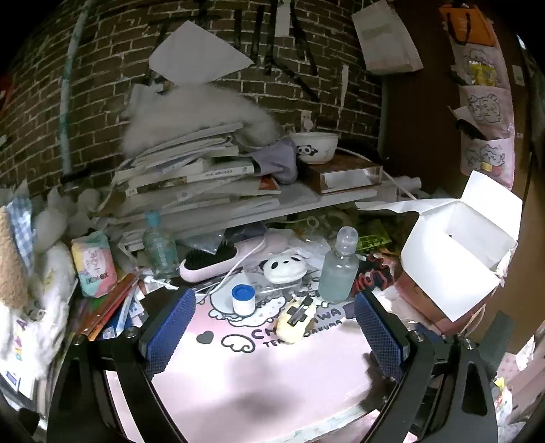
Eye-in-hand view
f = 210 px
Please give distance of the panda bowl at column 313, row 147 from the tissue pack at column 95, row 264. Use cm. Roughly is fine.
About 44 cm.
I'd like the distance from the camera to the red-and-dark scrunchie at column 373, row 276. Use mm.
About 262 mm.
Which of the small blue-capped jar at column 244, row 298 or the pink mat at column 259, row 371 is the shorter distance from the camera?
The pink mat.
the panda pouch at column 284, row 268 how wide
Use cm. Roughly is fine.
About 6 cm.
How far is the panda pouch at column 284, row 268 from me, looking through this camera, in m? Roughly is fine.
About 0.27 m.
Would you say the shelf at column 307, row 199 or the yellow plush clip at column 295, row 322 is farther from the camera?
The shelf.
